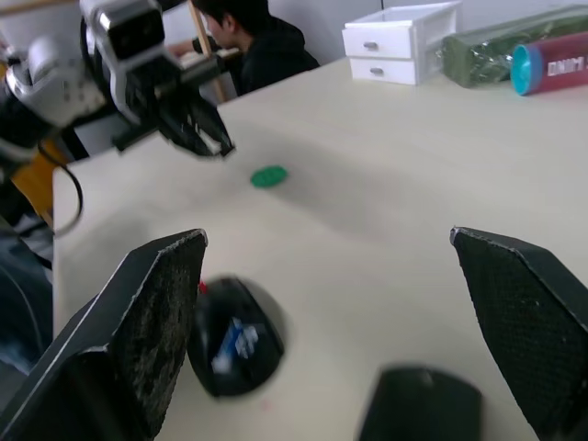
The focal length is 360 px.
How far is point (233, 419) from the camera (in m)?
0.216
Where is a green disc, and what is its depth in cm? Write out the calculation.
Pixel: (269, 175)
Opposite edges: (250, 181), (287, 172)
Apparent size = sqrt((287 - 250)^2 + (181 - 172)^2) = 38 px
Real size ≈ 4.8 cm
Depth = focal length * real size / apparent size = 360 * 4.8 / 38 = 45.5 cm
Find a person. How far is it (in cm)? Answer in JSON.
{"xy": [248, 36], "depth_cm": 115.2}
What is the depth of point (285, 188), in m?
0.427
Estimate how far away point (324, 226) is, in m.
0.351
